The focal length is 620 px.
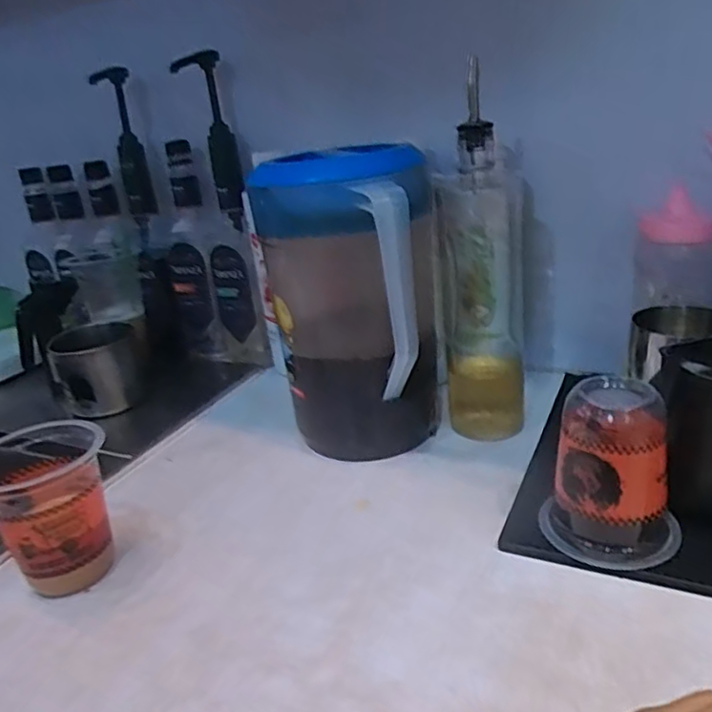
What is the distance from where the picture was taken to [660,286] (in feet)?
1.78

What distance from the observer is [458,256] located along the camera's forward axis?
0.58m

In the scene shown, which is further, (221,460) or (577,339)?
(577,339)

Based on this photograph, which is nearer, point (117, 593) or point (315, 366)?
point (117, 593)

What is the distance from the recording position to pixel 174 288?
831 millimetres

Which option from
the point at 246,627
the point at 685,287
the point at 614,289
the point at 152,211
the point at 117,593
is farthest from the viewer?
the point at 152,211

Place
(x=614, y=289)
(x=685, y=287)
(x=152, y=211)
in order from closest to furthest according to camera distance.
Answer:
1. (x=685, y=287)
2. (x=614, y=289)
3. (x=152, y=211)

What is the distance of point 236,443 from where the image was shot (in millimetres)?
618

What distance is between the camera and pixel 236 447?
1.998 feet

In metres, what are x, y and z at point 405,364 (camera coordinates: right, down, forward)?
(0.039, 0.006, 0.490)

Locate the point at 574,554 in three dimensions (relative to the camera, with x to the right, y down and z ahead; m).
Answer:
(0.149, 0.135, 0.423)

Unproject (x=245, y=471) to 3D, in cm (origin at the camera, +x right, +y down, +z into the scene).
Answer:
(-10.0, 10.4, 56.2)

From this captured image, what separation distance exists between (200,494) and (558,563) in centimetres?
29.4

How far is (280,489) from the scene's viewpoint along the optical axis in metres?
0.53

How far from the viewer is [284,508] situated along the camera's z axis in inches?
19.74

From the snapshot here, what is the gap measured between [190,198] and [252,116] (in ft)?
0.44

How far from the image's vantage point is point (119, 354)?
2.267ft

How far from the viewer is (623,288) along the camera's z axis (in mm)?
644

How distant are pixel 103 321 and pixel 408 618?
0.56 meters

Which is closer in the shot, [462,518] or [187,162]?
[462,518]

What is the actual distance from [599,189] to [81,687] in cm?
60.0

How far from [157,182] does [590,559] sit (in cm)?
70.2

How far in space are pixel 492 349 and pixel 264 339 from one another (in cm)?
30.3
